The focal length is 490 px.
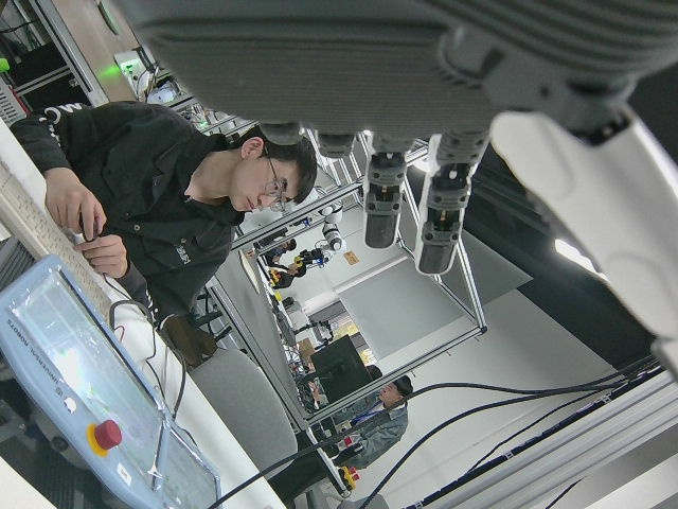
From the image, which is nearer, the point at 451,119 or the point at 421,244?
the point at 451,119

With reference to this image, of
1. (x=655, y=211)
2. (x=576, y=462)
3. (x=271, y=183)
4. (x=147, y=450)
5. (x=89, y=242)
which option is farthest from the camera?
(x=271, y=183)

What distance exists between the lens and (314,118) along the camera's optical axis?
9.6 centimetres

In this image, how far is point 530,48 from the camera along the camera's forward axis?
6.9 cm

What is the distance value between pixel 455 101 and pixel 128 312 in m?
1.069

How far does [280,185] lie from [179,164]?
253 mm

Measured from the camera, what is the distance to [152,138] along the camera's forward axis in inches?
46.12

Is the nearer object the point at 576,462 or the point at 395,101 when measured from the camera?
the point at 395,101

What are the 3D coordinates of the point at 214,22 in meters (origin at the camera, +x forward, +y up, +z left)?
(0.075, 0.035, 0.019)

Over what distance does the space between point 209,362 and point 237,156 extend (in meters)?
0.552

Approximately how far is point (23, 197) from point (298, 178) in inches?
23.90

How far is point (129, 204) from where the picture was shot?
3.843 ft

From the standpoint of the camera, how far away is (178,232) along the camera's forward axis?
1.225 m

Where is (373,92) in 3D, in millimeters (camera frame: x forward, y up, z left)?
(86, 28, -6)

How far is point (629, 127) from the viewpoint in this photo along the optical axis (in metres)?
0.073

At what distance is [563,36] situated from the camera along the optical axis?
0.218 feet

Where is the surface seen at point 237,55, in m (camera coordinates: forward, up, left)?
(0.080, 0.032, 0.017)

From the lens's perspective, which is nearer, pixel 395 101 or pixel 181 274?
pixel 395 101

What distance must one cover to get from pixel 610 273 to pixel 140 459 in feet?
2.044

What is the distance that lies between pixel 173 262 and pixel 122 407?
67.2 cm

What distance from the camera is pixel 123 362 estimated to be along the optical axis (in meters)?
0.674

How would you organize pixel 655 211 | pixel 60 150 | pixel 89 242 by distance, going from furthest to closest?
1. pixel 60 150
2. pixel 89 242
3. pixel 655 211

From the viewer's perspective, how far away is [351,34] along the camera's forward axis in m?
0.074
